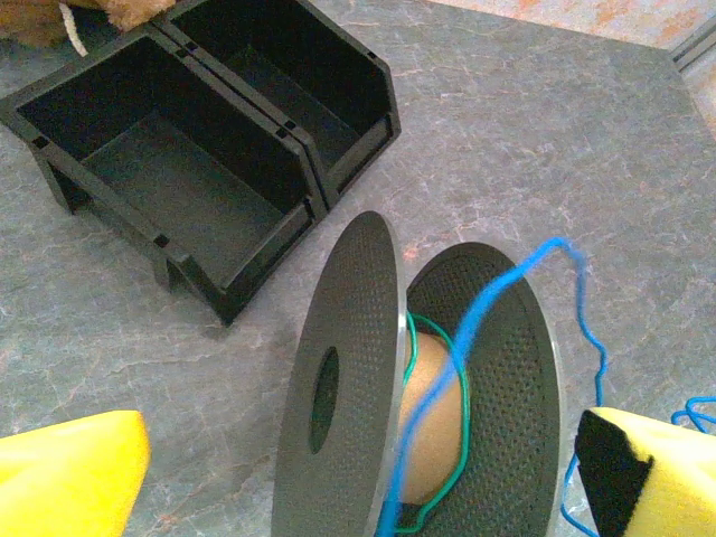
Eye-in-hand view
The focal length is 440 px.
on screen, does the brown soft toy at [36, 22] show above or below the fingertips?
The brown soft toy at [36, 22] appears above the fingertips in the image.
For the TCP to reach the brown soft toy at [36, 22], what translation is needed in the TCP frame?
My fingers reach the brown soft toy at [36, 22] once I move 23.6 centimeters left, 9.5 centimeters up and 29.2 centimeters forward.
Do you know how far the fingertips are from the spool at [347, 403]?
The straight-line distance between the gripper tips and the spool at [347, 403] is 9.4 centimeters.
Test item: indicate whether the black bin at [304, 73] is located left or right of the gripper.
From the hand's current position, the black bin at [304, 73] is to the left.
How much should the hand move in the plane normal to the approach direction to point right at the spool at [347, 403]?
In the tool frame, pointing the fingers straight at the spool at [347, 403] calls for a shift of 0.5 centimeters left and 5.9 centimeters down.
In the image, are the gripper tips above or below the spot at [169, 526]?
In the image, the gripper tips are above the spot at [169, 526].
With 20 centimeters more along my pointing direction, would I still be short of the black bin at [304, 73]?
yes
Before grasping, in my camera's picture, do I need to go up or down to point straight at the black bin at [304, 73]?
In the wrist camera frame, the gripper points at the black bin at [304, 73] by going up.
